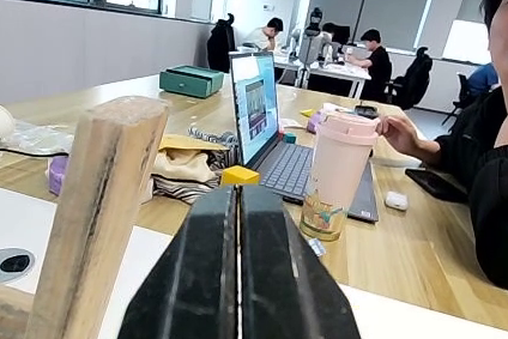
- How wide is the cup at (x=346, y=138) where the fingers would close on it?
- About 70 mm.
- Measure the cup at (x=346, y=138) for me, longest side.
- About 178 mm.
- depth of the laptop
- About 764 mm.
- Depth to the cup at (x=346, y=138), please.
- About 490 mm.
